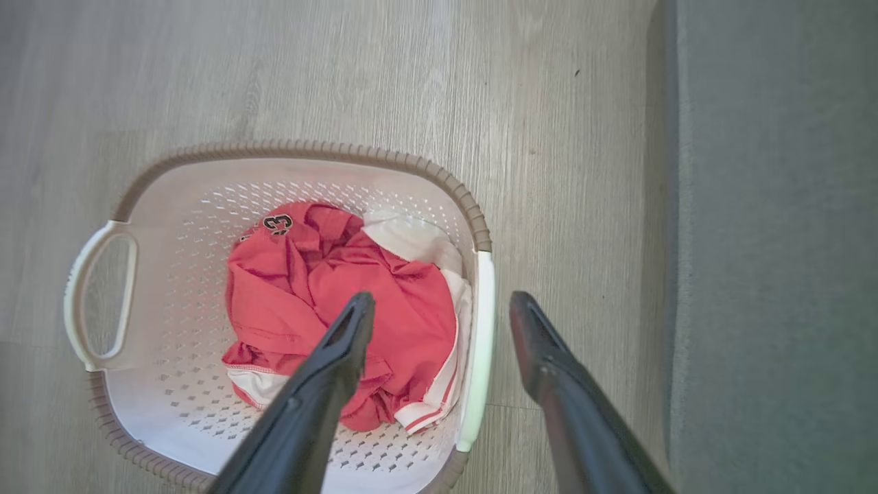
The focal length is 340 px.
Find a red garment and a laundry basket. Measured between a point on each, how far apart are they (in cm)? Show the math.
Red garment: at (306, 261), depth: about 32.1 cm
Laundry basket: at (181, 241), depth: about 30.1 cm
Offset in the image plane: about 10.8 cm
Depth offset = 32.1 - 30.1 = 2.0 cm
Total distance = sqrt(offset in the image plane^2 + depth offset^2) = sqrt(10.8^2 + 2.0^2) = 11.0 cm
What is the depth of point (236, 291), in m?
0.309
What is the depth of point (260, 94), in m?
0.460
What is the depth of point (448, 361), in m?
0.281
